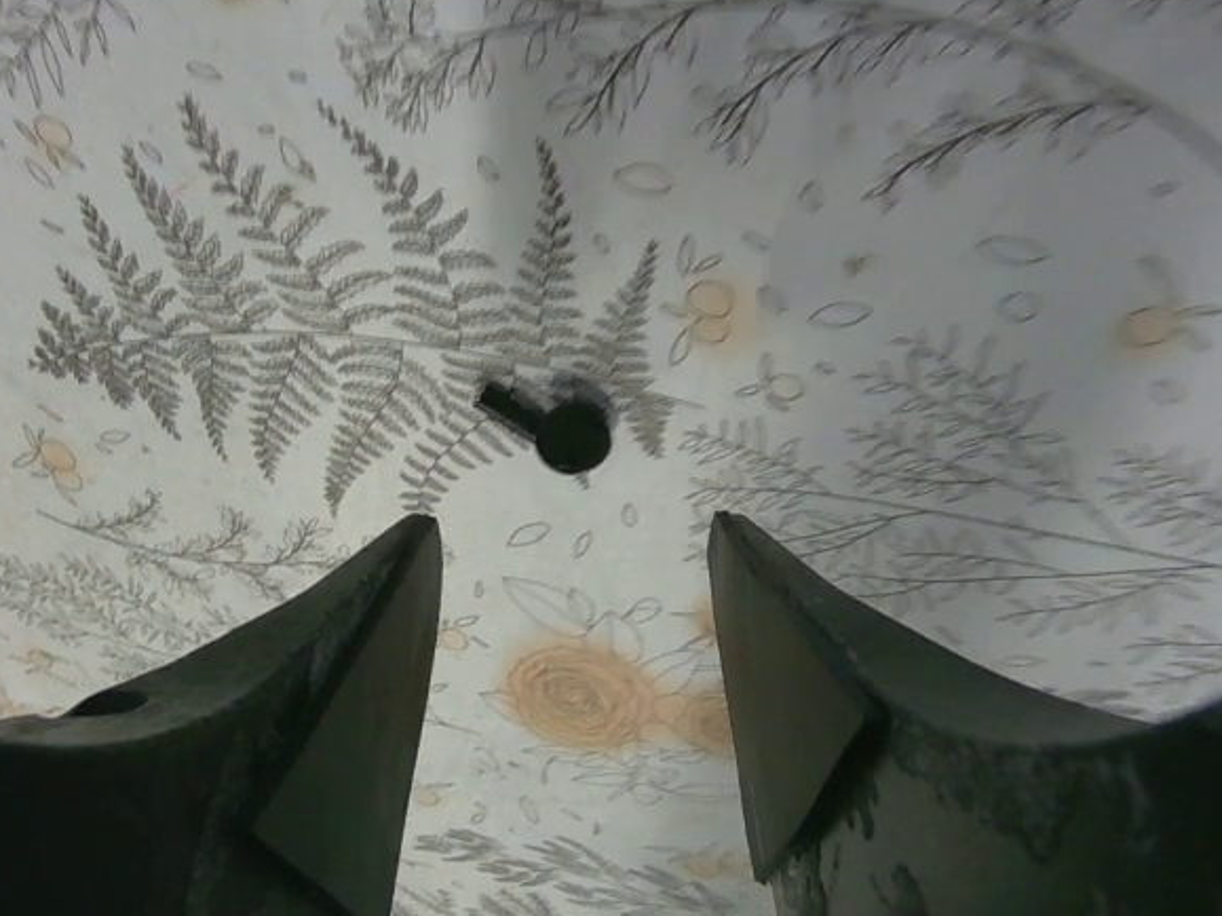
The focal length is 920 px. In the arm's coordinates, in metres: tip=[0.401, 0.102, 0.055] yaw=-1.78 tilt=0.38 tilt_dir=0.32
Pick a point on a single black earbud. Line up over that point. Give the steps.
Single black earbud: at (558, 429)
Going straight down, the gripper lands at: (623, 382)
Gap right in the picture ≈ -0.013 m
Gap up in the picture ≈ -0.008 m
Picture right, in the arm's axes = (cos(yaw), sin(yaw)) = (cos(-1.78), sin(-1.78)) = (-0.208, -0.978)
Picture up, in the arm's axes = (-sin(yaw), cos(yaw)) = (0.978, -0.208)
Move = gap right × picture right + gap up × picture up = -0.013 × (-0.208, -0.978) + (-0.008) × (0.978, -0.208) = (-0.005, 0.014) m
Target = tip + move = (0.401, 0.102) + (-0.005, 0.014) = (0.396, 0.116) m
Distance to move = √((-0.005)² + 0.014²) = 0.015 m
Lined up before the move (within 0.02 m)? 0.015 < 0.02, so yes
